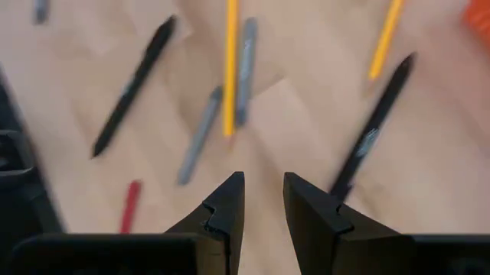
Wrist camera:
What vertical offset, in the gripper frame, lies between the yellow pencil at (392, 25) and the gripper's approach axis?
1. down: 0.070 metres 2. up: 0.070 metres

2

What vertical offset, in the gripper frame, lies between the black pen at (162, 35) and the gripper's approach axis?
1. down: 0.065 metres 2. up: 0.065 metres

2

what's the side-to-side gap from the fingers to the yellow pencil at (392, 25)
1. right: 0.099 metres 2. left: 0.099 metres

1

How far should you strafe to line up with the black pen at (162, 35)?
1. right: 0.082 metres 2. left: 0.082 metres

2

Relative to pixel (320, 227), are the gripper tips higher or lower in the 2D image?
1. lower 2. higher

2

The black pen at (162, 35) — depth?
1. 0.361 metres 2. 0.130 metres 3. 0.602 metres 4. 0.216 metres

4

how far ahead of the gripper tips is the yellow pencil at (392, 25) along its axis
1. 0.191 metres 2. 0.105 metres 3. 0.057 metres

2

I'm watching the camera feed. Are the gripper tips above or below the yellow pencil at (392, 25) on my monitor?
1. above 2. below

2

